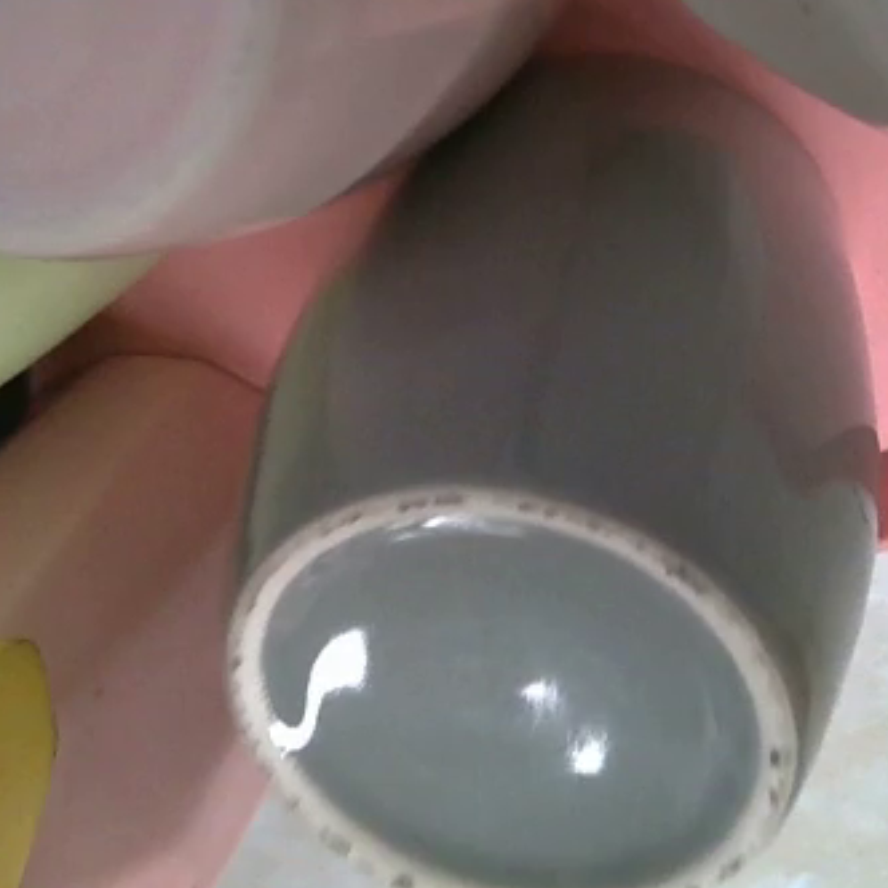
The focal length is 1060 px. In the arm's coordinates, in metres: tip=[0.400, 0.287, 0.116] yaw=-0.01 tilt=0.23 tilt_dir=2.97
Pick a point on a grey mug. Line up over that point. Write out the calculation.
Grey mug: pixel (560, 522)
Where the gripper would land: (486, 689)
Offset right in the picture: about 0.007 m
Offset up in the picture: about 0.020 m
Picture right, in the arm's axes = (cos(yaw), sin(yaw)) = (cos(-0.01), sin(-0.01)) = (1.000, -0.010)
Picture up, in the arm's axes = (-sin(yaw), cos(yaw)) = (0.010, 1.000)
Move = offset right * picture right + offset up * picture up = 0.007 * (1.000, -0.010) + 0.020 * (0.010, 1.000) = (0.007, 0.020) m
Goal = tip + move = (0.400, 0.287) + (0.007, 0.020) = (0.407, 0.307) m
Length of the move = sqrt(0.007^2 + 0.020^2) = 0.021 m
Lined up to begin with (within 0.02 m)? 0.021 >= 0.02, so no
